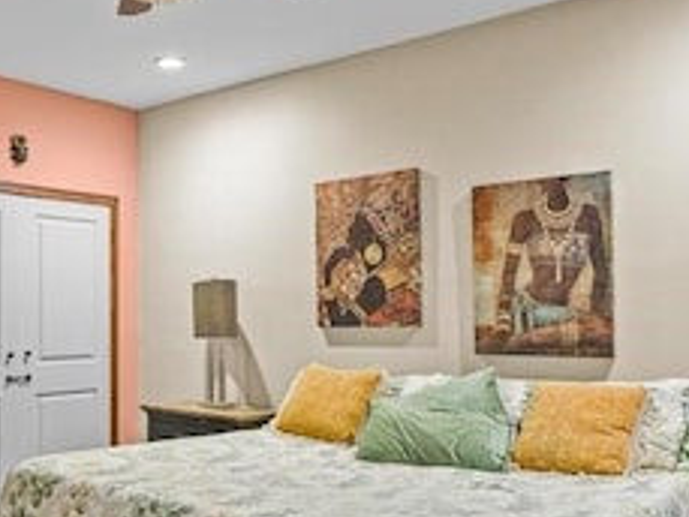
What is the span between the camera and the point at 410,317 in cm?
451

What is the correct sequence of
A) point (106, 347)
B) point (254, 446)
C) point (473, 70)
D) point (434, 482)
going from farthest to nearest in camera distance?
point (106, 347)
point (473, 70)
point (254, 446)
point (434, 482)

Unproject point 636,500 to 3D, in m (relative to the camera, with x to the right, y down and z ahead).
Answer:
(0.88, 0.77, 2.93)

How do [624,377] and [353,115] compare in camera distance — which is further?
[353,115]

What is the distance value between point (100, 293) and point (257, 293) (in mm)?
1083

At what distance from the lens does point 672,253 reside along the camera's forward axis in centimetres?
391

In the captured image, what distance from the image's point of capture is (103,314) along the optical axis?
17.9ft

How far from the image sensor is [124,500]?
2641mm

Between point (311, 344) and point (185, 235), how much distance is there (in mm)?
1190

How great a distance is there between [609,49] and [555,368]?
4.57 feet

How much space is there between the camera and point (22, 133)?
16.3 feet

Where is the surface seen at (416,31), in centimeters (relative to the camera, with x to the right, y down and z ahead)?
(31, -111, 452)

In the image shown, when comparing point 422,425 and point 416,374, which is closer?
point 422,425

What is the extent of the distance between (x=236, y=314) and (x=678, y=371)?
2345mm

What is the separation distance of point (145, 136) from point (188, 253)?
914 millimetres

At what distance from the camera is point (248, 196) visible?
5231mm

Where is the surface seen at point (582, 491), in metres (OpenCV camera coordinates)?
(0.74, 0.77, 3.02)

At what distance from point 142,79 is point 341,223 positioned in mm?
1501

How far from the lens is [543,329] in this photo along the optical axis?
4.12 metres

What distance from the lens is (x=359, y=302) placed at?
4.68 metres

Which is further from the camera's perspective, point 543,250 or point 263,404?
point 263,404

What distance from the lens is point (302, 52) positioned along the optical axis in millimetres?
4773

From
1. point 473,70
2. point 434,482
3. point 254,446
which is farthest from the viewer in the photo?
point 473,70
